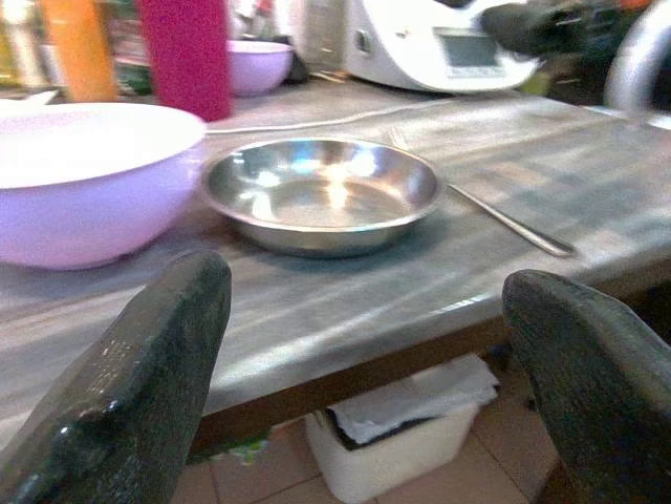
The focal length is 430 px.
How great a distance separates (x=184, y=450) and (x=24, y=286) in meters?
0.196

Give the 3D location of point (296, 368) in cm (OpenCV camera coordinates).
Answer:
(-1.9, 5.2, 18.7)

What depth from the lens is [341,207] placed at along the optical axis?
11.73 inches

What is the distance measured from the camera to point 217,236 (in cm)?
26.4

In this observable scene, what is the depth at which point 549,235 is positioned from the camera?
0.950 feet

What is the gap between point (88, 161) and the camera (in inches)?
10.63

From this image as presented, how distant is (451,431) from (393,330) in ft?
2.363

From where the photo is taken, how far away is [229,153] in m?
0.298

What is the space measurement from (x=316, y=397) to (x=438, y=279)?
0.094 m

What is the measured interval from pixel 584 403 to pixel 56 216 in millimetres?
201

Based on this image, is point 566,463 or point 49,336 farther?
point 49,336

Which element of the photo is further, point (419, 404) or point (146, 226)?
point (419, 404)

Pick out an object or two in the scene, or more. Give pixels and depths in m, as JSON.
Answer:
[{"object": "bowl", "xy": [84, 179], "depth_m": 0.175}]

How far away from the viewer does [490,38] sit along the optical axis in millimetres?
647

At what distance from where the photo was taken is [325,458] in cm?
77.0

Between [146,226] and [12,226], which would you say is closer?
[12,226]

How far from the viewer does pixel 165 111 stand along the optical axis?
27.2 cm

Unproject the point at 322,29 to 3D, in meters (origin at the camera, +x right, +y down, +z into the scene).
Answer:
(-0.032, -0.398, 0.764)
